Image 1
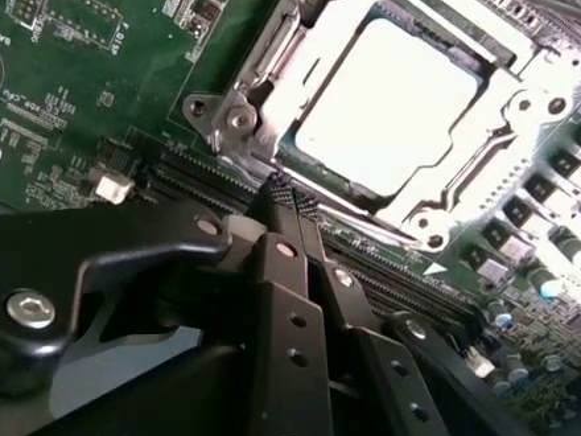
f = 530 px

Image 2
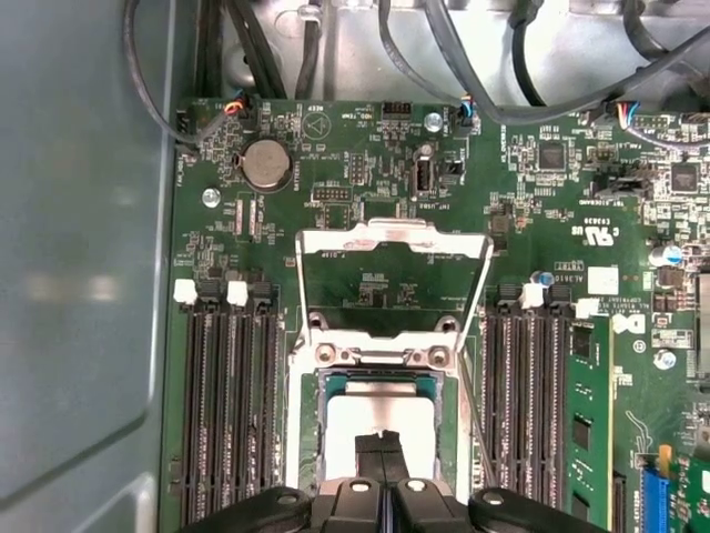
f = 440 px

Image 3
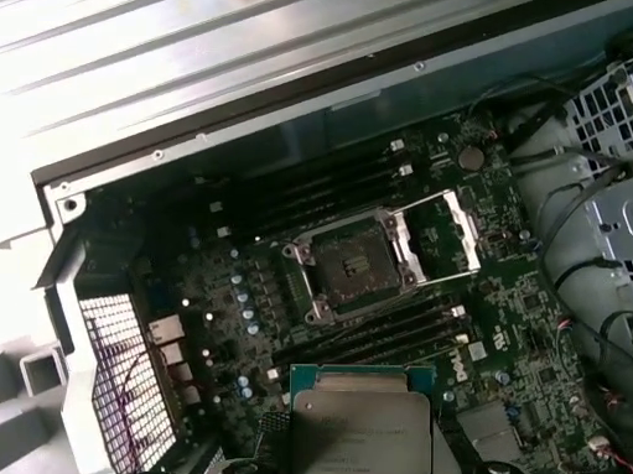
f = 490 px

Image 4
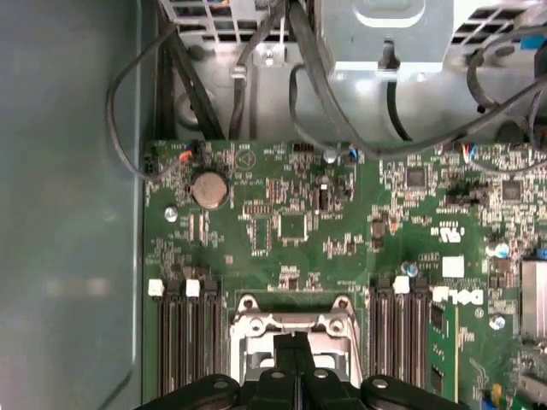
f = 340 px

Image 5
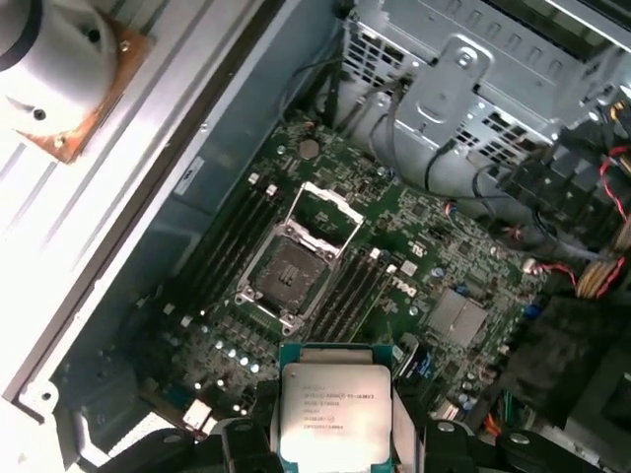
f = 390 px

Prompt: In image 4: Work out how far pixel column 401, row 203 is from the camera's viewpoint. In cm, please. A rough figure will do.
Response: About 20 cm

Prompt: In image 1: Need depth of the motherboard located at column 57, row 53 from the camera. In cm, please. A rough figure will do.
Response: About 15 cm

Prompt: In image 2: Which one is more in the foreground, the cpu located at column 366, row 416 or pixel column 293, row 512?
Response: Pixel column 293, row 512

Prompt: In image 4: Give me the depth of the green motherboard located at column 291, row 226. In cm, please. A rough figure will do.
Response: About 20 cm

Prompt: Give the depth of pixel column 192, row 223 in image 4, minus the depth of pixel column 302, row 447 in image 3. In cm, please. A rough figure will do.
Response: 5 cm

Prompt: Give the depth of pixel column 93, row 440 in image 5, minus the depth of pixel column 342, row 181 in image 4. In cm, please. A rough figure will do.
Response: 5 cm

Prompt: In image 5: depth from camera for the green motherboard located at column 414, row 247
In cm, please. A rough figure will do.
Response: About 38 cm

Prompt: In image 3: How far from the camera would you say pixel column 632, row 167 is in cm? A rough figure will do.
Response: About 33 cm

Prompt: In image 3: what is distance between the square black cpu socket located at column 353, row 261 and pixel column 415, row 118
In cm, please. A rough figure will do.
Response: About 12 cm

